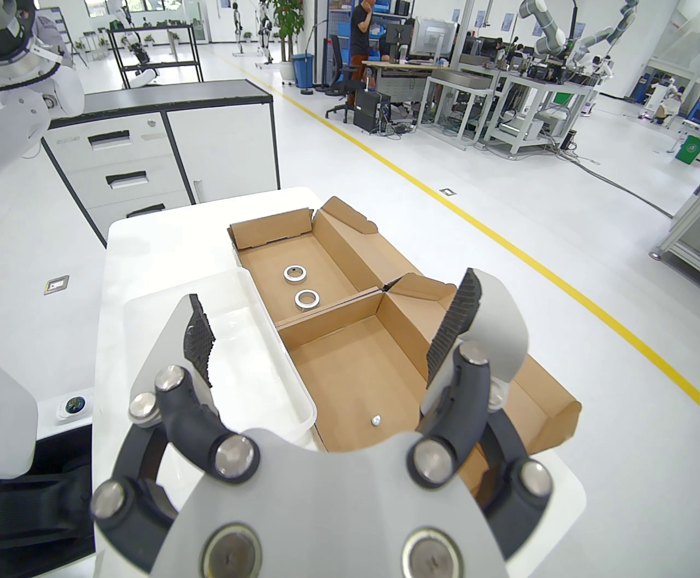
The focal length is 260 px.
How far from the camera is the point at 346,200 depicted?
86.71 inches

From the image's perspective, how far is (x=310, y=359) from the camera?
46.4 cm

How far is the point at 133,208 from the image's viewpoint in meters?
1.017

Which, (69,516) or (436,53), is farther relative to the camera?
(436,53)

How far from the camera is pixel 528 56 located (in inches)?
119.17

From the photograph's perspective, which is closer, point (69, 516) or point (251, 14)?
point (69, 516)

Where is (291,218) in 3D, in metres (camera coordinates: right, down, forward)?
(-0.121, -0.157, 0.681)

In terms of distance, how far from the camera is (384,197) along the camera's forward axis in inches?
89.07

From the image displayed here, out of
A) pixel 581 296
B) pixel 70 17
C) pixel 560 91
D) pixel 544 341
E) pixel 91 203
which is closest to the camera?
pixel 91 203

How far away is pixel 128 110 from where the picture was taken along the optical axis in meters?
0.824

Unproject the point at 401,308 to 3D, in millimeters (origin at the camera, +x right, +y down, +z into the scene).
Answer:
(115, 52, 478)

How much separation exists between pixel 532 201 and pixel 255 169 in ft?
8.338

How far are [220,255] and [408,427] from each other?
1.785 ft

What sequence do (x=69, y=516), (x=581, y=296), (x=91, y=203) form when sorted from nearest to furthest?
(x=69, y=516)
(x=91, y=203)
(x=581, y=296)

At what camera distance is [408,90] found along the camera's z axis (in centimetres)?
364.6

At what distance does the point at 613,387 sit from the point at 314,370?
1.584 m

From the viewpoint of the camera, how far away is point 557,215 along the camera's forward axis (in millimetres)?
2231

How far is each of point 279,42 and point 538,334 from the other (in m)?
7.145

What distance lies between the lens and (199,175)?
3.397 feet

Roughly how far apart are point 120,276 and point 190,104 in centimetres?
65.2

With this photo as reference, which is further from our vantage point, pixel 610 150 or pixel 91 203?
pixel 610 150

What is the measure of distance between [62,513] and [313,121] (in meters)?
4.188

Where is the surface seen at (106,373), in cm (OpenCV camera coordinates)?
(-38.0, 15.3, 42.4)
